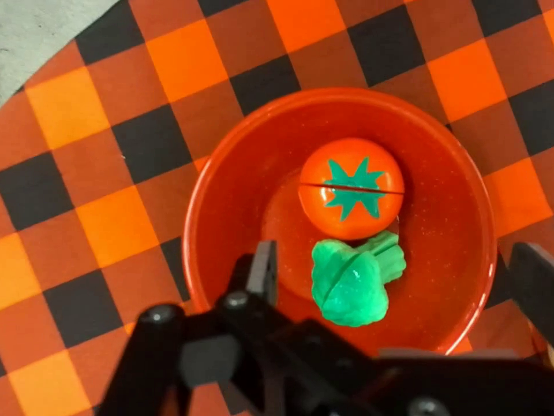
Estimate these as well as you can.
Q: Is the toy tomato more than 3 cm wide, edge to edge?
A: yes
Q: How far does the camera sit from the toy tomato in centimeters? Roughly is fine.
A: 23
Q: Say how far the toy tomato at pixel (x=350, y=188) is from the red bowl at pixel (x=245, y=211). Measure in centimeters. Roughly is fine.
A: 7
